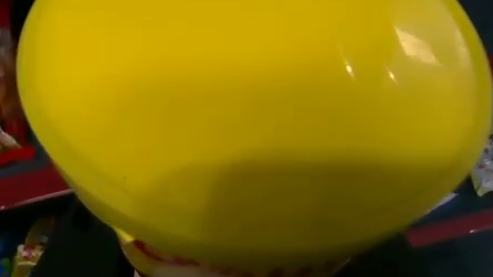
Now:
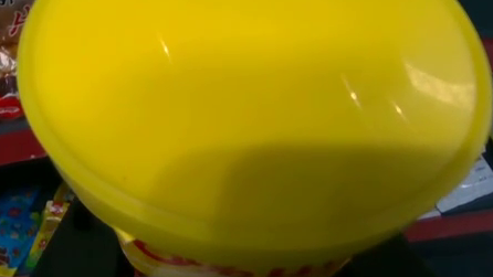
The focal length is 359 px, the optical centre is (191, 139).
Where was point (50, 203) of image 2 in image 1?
[21, 247]
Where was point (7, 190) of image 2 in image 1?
out of view
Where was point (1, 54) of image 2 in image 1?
out of view
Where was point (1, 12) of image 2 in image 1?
out of view
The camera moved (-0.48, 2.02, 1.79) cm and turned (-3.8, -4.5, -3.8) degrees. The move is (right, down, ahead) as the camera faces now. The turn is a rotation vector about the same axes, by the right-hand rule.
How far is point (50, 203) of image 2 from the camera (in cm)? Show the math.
In image 1: (21, 247)
Lens distortion: small
Without the rotation = (21, 247) rotated by (3.8, 4.5, 3.8) degrees = (51, 208)
Parallax in y = 208 − 203 = 5 px, too small to triangulate
Depth by eye ≈ 89.4 cm
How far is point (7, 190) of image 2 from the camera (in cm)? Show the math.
In image 1: out of view, so can't triangulate
Depth by eye ≈ 94.9 cm
